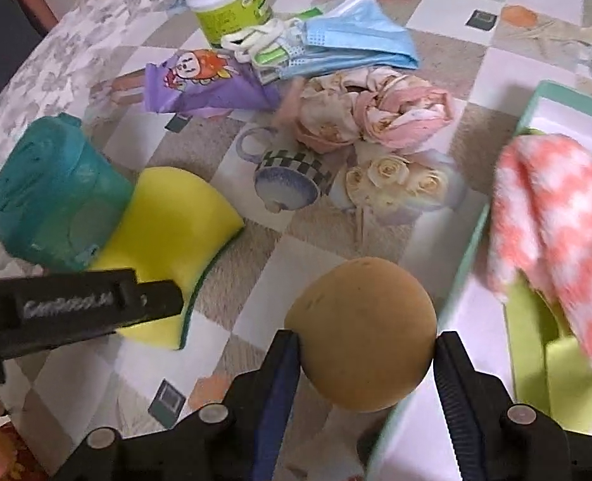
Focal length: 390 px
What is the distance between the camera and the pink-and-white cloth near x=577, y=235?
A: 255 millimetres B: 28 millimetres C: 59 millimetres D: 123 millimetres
D

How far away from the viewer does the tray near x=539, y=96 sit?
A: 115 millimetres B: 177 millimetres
B

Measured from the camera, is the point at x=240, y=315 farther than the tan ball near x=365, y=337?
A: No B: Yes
B

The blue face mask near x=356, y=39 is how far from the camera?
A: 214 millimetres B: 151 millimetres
A

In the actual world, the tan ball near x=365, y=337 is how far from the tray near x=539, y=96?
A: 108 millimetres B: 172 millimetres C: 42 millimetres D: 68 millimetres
B

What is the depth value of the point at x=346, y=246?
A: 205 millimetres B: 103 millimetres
A

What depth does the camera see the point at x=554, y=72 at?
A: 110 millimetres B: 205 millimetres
B

